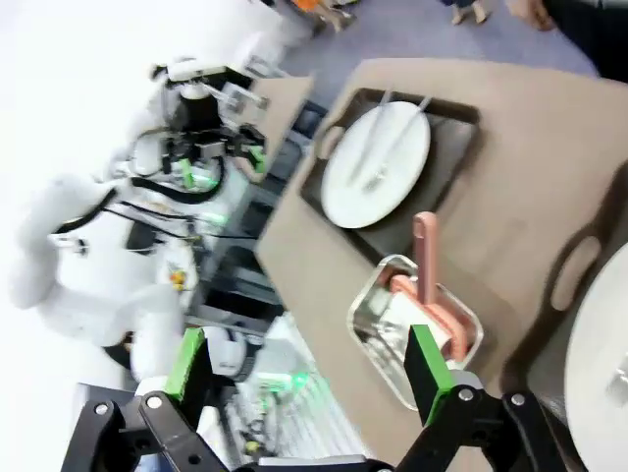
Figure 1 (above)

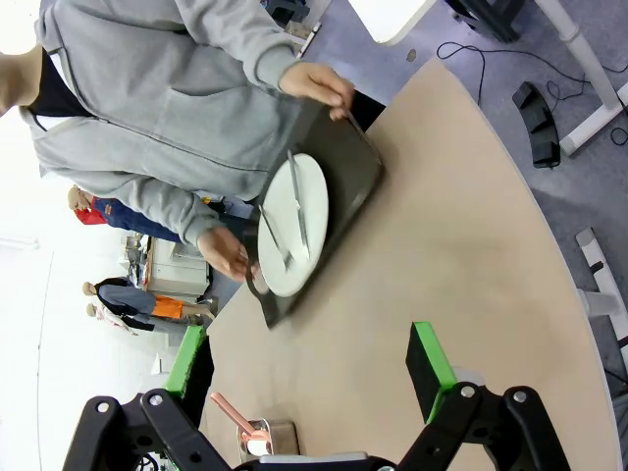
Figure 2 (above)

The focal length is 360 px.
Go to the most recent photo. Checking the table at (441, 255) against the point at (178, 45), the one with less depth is the table at (441, 255).
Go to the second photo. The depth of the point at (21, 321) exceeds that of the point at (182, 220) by 277.4 centimetres.
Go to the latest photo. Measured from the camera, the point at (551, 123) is 99.1 centimetres away.
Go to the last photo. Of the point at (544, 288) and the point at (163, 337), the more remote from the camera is the point at (163, 337).
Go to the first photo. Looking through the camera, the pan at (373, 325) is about 49.4 centimetres away.
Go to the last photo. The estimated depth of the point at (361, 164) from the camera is 48.5 centimetres.
